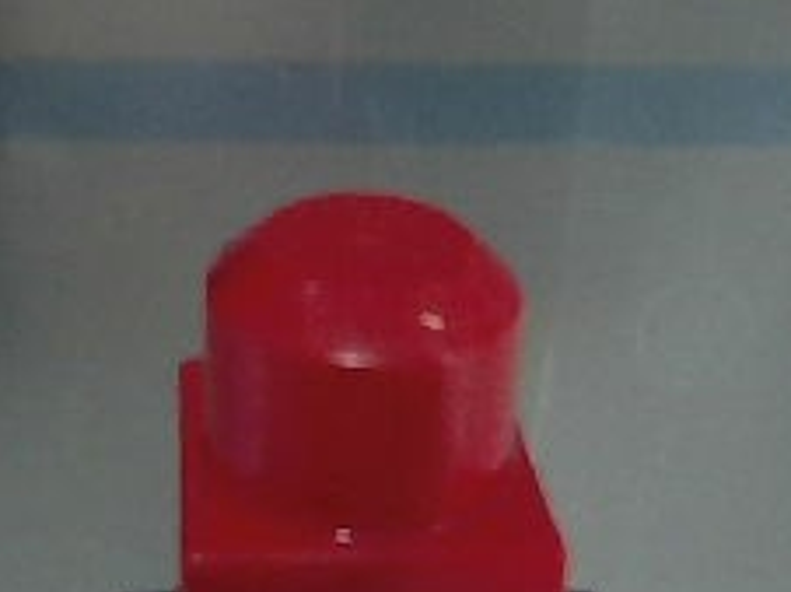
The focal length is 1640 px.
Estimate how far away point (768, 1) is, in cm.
20.6
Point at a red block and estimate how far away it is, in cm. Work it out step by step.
Pixel: (376, 562)
Edges: (183, 556), (561, 556)
Apparent size = 561 − 183 = 378 px
True size ≈ 3.1 cm
Distance = focal length × true size / apparent size = 1640 × 3.1 / 378 = 13.4 cm
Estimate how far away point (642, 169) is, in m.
0.213
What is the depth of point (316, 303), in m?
0.133
